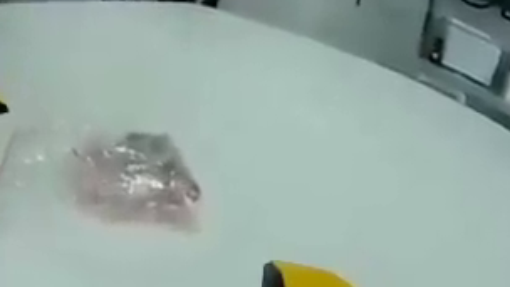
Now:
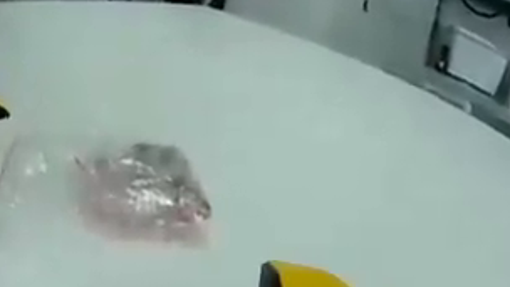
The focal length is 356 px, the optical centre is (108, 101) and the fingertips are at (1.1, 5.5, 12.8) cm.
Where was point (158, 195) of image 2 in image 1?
[150, 179]
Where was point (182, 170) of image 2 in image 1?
[172, 156]
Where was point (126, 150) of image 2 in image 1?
[120, 139]
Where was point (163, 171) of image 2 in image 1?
[154, 157]
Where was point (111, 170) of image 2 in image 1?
[105, 158]
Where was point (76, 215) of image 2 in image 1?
[73, 202]
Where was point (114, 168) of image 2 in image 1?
[109, 156]
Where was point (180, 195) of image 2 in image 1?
[170, 179]
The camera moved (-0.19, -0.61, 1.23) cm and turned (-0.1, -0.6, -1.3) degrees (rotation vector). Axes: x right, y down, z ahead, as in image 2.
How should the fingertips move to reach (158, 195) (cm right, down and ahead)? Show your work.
In image 1: (150, 179)
Lens distortion: small
With the camera's turn undone = (150, 179) rotated by (0.1, 0.6, 1.3) degrees = (152, 179)
Shift in y = 179 - 195 = -16 px
Pixels from centre = 179 - 101 = 78 px
Depth = (focal length * move down - pixels from centre * move ahead) / shift = (356 * (-0.61) - 78 * 1.23) / (-16) = (-217.16 - 95.94) / (-16) = -313.1 / (-16) = 19.6 cm
Right of the camera = (x - centre x) * depth / focal length = (158 - 108) * 19.6 / 356 = 2.8 cm
Down from the camera = (y - centre y) * depth / focal length = (195 - 101) * 19.6 / 356 = 5.2 cm
Offset = (right, down, depth) - fingertips = (2.8, 5.2, 19.6) - (1.1, 5.5, 12.8) = (1.7, -0.3, 6.8) cm
If I closed now, would that point be between the fingertips? no
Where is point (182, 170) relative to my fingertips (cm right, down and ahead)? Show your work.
In image 1: (172, 156)
Lens distortion: small
With the camera's turn undone = (172, 156) rotated by (0.1, 0.6, 1.3) degrees = (175, 157)
Shift in y = 157 - 170 = -13 px
Pixels from centre = 157 - 101 = 56 px
Depth = (focal length * move down - pixels from centre * move ahead) / shift = (356 * (-0.61) - 56 * 1.23) / (-13) = (-217.16 - 68.88) / (-13) = -286.04 / (-13) = 22.0 cm
Right of the camera = (x - centre x) * depth / focal length = (182 - 108) * 22.0 / 356 = 4.6 cm
Down from the camera = (y - centre y) * depth / focal length = (170 - 101) * 22.0 / 356 = 4.3 cm
Offset = (right, down, depth) - fingertips = (4.6, 4.3, 22.0) - (1.1, 5.5, 12.8) = (3.5, -1.2, 9.2) cm
If I closed now, would that point be between the fingertips? no
